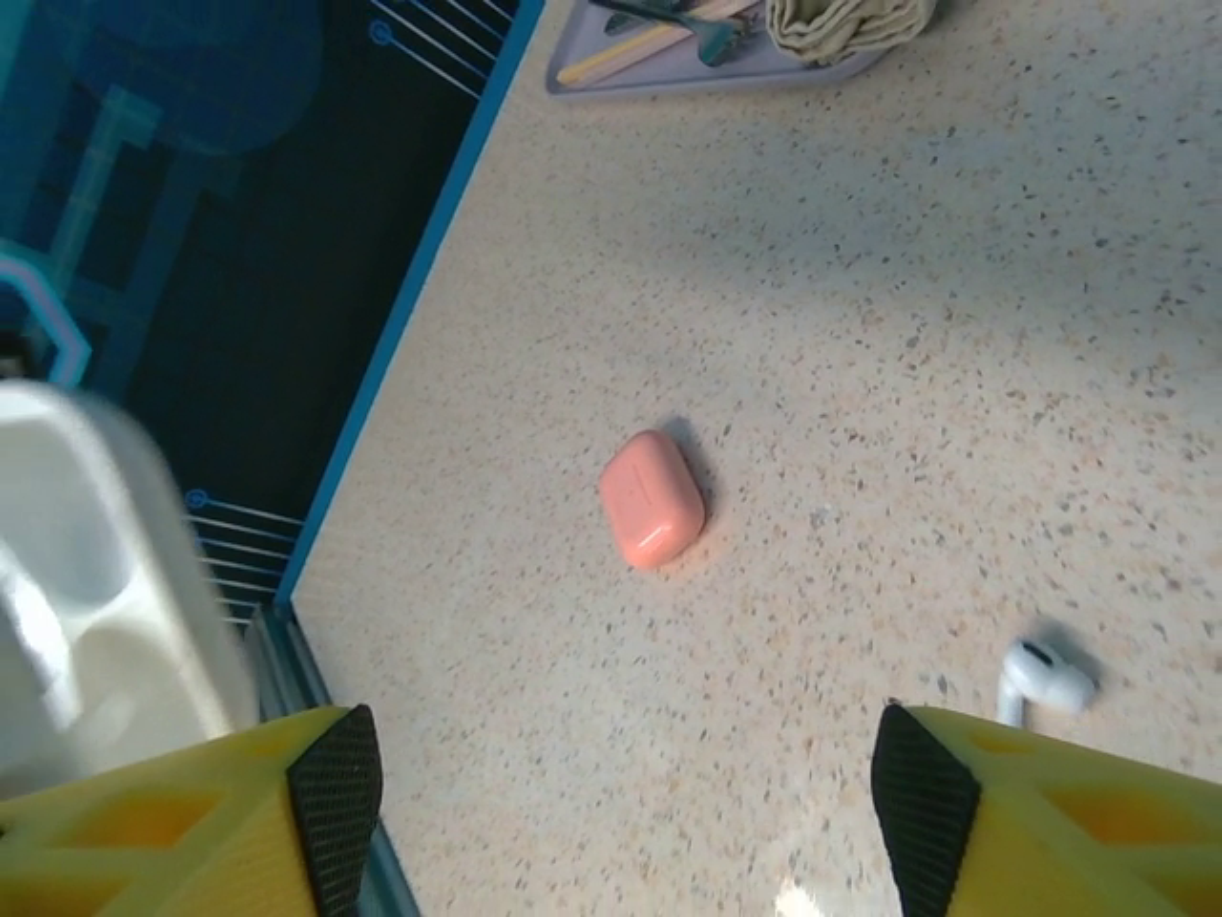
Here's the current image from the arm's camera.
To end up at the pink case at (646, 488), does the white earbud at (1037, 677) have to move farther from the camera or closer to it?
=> farther
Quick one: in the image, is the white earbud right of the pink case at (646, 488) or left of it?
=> right
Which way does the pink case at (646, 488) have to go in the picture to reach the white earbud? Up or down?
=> down
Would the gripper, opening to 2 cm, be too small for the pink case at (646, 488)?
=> yes
